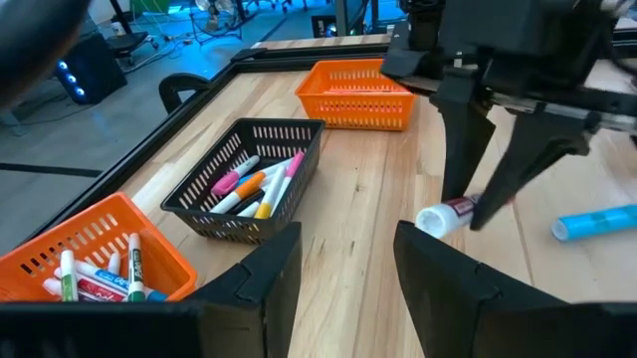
In the camera's view, which direction should the gripper travel to reach the blue marker at pixel (x=615, y=219), right or left?
1. right
2. left
=> 1
If the blue marker at pixel (x=615, y=219) were pushed directly away from the centre of the photo, which way would it move in the image, left or right?
1. right
2. left
=> 1
Suppose the pink marker at pixel (x=224, y=185) were carried across to the other side of the gripper. Would the gripper then be to the left of it, as the camera sees it?
1. yes
2. no
=> 1
Would packing the pink marker at pixel (x=224, y=185) away shrink the tally of items right of the gripper in the camera's view?
1. no
2. yes
=> 1
